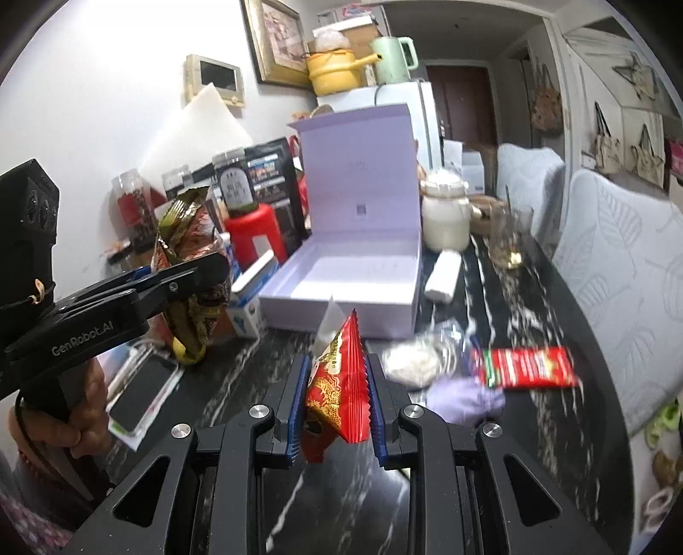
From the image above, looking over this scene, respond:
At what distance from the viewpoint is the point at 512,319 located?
311 millimetres

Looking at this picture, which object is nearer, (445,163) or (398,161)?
(398,161)

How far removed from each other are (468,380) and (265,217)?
1.280 ft

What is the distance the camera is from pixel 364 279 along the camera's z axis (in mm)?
463

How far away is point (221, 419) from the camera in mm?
269

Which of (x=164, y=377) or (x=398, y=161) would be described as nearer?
(x=164, y=377)

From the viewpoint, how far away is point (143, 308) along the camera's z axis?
8.8 cm

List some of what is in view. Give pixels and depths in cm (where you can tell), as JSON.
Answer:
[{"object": "glass", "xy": [507, 239]}, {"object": "flat red packet", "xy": [527, 366], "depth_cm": 23.3}, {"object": "white jar", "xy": [444, 222], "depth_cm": 43.8}, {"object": "clear bag", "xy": [411, 360]}, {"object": "phone", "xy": [141, 396], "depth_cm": 30.0}, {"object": "purple pouch", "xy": [463, 399], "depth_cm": 20.3}]

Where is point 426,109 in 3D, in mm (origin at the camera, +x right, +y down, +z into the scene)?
(377, -764, 863)

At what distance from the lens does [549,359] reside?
0.755 feet

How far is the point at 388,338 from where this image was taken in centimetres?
33.7

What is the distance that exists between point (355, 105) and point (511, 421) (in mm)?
1191

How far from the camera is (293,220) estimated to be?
55.0cm

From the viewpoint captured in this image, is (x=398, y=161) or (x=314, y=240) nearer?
(x=398, y=161)

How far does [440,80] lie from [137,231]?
13.494 ft

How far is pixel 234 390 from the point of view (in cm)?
30.6

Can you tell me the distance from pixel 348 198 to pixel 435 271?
214mm

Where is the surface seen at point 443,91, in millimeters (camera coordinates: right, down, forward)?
(1536, -2859, 2717)
